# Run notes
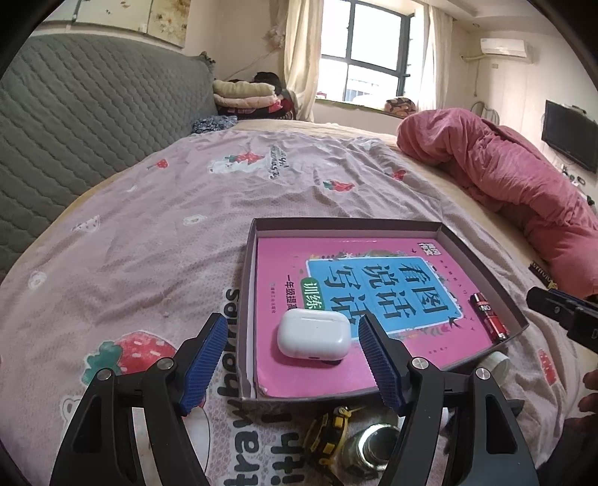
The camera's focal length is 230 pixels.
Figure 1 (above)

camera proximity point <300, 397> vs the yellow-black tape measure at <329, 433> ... yellow-black tape measure at <329, 433>
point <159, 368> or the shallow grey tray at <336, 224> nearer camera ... point <159, 368>
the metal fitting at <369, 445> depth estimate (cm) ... 10.1
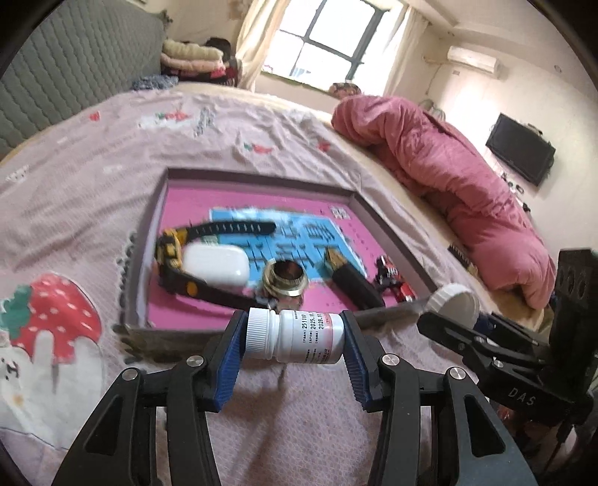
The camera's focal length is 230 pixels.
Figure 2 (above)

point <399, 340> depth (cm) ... 21.4
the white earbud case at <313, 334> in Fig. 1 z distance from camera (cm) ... 17.1
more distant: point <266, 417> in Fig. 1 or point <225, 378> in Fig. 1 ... point <225, 378> in Fig. 1
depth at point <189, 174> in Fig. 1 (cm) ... 47.9
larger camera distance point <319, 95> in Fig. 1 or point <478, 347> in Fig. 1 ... point <319, 95> in Fig. 1
